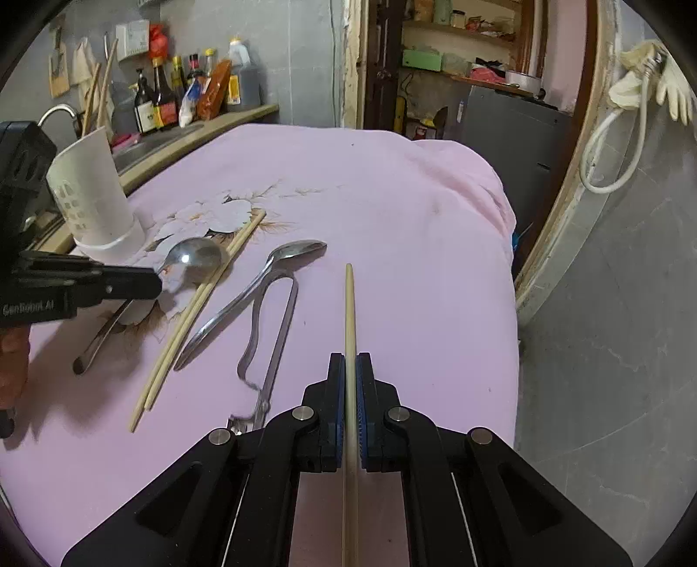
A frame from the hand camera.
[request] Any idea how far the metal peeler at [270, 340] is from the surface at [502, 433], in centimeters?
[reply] 13.7 centimeters
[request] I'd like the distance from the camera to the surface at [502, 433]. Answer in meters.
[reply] 0.106 meters
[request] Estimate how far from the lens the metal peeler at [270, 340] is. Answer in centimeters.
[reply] 14.5 centimeters
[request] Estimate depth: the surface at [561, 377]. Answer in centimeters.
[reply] 59.7 centimeters
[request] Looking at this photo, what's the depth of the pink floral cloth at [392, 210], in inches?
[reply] 9.1 inches
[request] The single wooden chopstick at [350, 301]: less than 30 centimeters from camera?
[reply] yes
